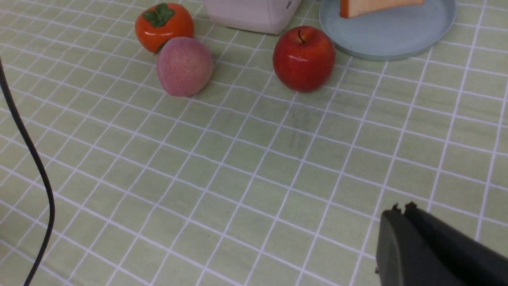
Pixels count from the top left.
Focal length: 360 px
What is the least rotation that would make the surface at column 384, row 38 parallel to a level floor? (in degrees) 0
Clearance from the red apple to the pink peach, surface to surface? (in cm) 9.3
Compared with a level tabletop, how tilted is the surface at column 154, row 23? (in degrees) 7
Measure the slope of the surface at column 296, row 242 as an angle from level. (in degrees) 0
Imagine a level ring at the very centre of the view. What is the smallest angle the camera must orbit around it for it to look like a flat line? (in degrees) 55
